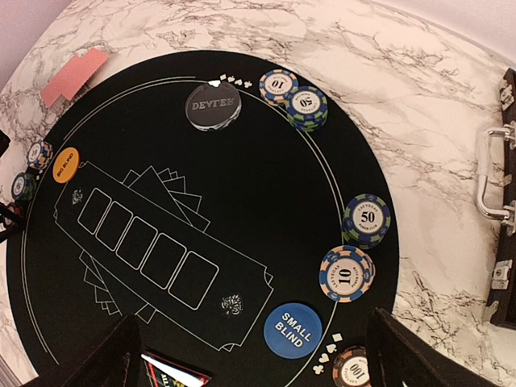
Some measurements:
[request] what's the side-to-side gap from the fingers to the blue button located at (293, 330)
[a] left by 3.4 centimetres
[b] right by 3.4 centimetres
[reply] b
[request] what's the side-to-side gap from the fingers to the orange BIG BLIND button located at (67, 161)
[a] right by 23.5 centimetres
[b] left by 23.5 centimetres
[reply] b
[request] After a 9 centimetres push forward along its pointing axis, is the end effector still shy of the orange BIG BLIND button located at (67, 161)?
[a] Yes
[b] No
[reply] a
